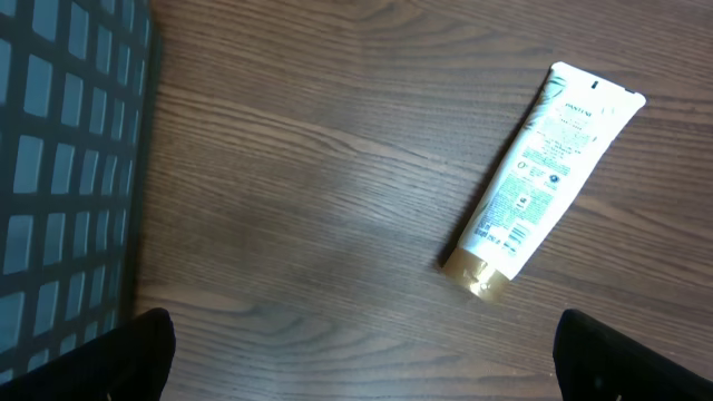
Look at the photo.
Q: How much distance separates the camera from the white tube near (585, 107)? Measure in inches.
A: 11.4
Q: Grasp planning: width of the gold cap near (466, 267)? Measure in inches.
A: 0.9
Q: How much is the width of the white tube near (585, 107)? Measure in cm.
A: 6.1
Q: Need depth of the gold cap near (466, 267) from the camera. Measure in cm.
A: 27.5
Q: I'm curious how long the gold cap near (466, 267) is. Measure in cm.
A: 4.6
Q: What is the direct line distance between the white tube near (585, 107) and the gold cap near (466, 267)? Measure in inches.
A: 6.4
